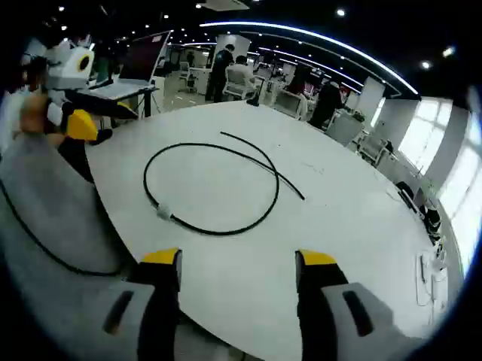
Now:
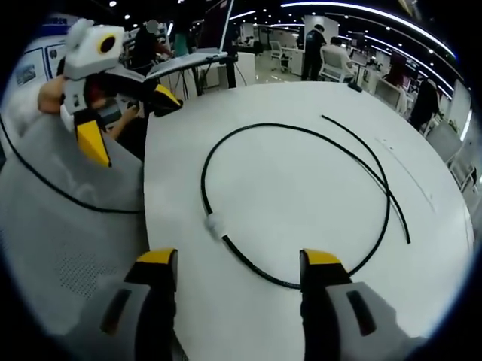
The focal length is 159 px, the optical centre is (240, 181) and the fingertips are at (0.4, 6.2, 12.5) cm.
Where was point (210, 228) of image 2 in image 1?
[160, 214]
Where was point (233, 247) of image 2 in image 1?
[179, 220]
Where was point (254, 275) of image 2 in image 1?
[196, 233]
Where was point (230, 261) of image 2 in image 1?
[178, 229]
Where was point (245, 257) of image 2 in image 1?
[187, 224]
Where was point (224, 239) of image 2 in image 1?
[171, 218]
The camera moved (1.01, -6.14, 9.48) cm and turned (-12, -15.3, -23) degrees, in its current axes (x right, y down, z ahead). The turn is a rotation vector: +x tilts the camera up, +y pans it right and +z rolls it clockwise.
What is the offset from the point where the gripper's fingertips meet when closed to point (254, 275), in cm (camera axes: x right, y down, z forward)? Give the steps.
In image 1: (196, 233)
Lens distortion: too large to triangulate
Depth: about 15.8 cm
Right of the camera: about 1.5 cm
Down from the camera: about 10.7 cm
From the fingertips = (right, down, depth) - fingertips = (1.5, 10.7, 15.8) - (0.4, 6.2, 12.5) = (1.1, 4.5, 3.3) cm
If I closed now, would that point be between the fingertips? no
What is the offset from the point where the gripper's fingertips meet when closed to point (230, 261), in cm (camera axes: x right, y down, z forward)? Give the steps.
In image 1: (178, 229)
Lens distortion: too large to triangulate
Depth: about 17.1 cm
Right of the camera: about -1.3 cm
Down from the camera: about 9.4 cm
From the fingertips = (right, down, depth) - fingertips = (-1.3, 9.4, 17.1) - (0.4, 6.2, 12.5) = (-1.7, 3.2, 4.6) cm
If I closed now, would that point be between the fingertips? no
